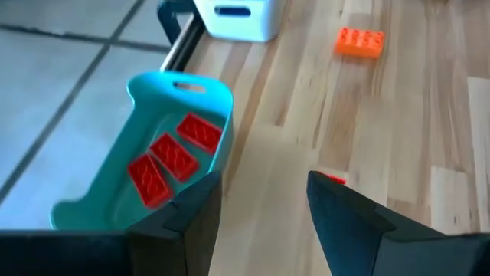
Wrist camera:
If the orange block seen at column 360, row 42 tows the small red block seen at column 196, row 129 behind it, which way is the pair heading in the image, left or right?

right

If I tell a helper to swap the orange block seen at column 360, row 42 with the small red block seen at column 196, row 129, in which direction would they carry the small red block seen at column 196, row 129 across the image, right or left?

right

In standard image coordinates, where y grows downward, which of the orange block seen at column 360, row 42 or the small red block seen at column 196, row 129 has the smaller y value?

the orange block

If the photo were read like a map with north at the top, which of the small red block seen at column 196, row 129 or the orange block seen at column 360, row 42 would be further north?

the orange block

